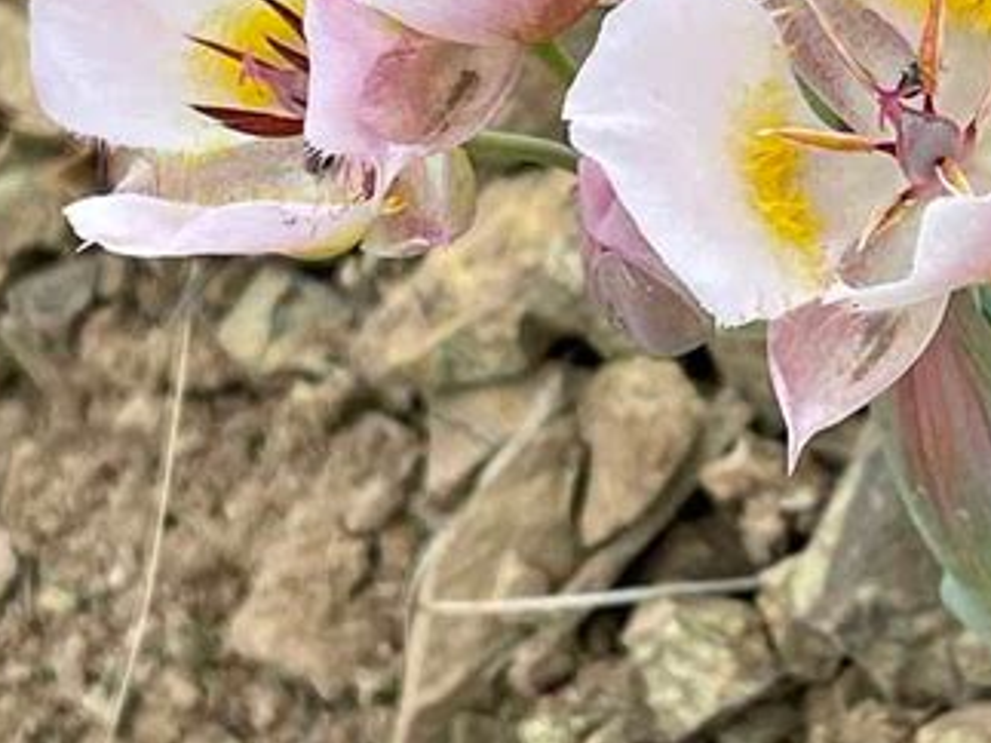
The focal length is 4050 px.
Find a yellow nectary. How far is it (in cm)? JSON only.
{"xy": [777, 170], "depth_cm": 30.6}
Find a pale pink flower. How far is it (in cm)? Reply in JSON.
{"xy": [888, 105], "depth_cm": 30.4}
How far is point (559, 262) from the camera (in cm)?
41.9
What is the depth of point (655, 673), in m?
0.399
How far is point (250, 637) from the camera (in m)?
0.419
